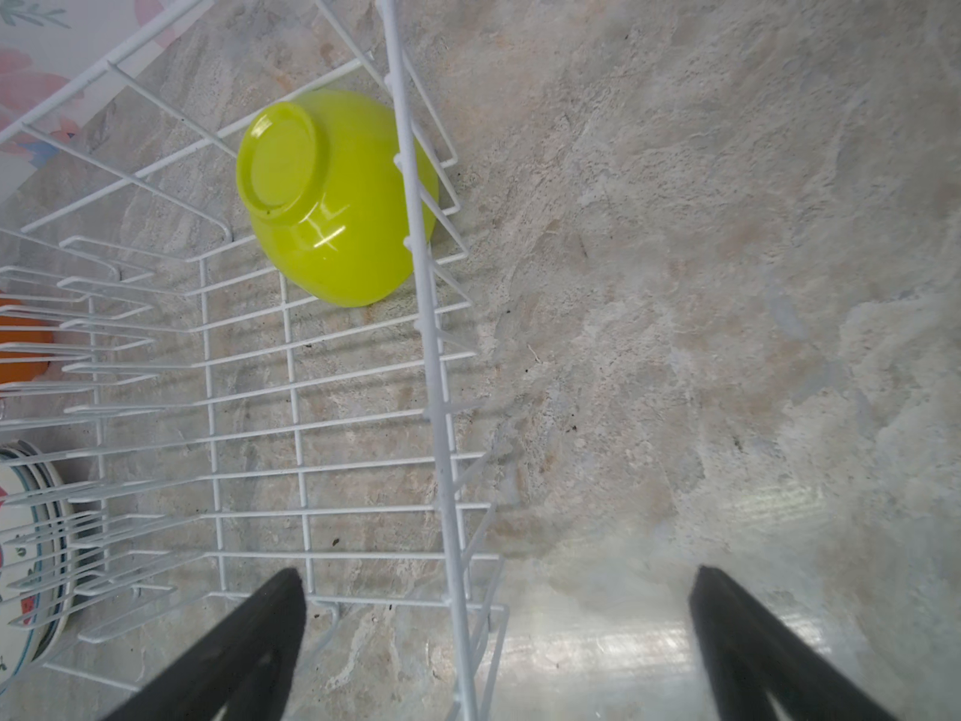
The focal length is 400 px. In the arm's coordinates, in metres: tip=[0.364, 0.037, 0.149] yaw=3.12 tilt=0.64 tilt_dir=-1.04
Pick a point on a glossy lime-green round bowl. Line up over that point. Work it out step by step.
Glossy lime-green round bowl: pixel (319, 178)
Going straight down, the gripper lands at: (584, 476)
Error right in the picture ≈ -0.106 m
Error up in the picture ≈ 0.137 m
Picture right, in the arm's axes = (cos(yaw), sin(yaw)) = (cos(3.12), sin(3.12)) = (-1.000, 0.022)
Picture up, in the arm's axes = (-sin(yaw), cos(yaw)) = (-0.022, -1.000)
Move = error right × picture right + error up × picture up = -0.106 × (-1.000, 0.022) + 0.137 × (-0.022, -1.000) = (0.103, -0.139) m
Target = tip + move = (0.364, 0.037) + (0.103, -0.139) = (0.467, -0.102) m
Distance to move = √(0.103² + (-0.139)²) = 0.173 m
Lined up before the move (within 0.02 m)? 0.173 ≥ 0.02, so no
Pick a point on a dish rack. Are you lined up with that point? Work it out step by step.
Dish rack: pixel (163, 559)
Going straight down, the gripper lands at: (584, 476)
Error right in the picture ≈ -0.360 m
Error up in the picture ≈ -0.091 m
Picture right, in the arm's axes = (cos(yaw), sin(yaw)) = (cos(3.12), sin(3.12)) = (-1.000, 0.022)
Picture up, in the arm's axes = (-sin(yaw), cos(yaw)) = (-0.022, -1.000)
Move = error right × picture right + error up × picture up = -0.360 × (-1.000, 0.022) + (-0.091) × (-0.022, -1.000) = (0.362, 0.083) m
Target = tip + move = (0.364, 0.037) + (0.362, 0.083) = (0.726, 0.120) m
Distance to move = √(0.362² + 0.083²) = 0.371 m
Lined up (within 0.02 m)? 0.371 ≥ 0.02, so no
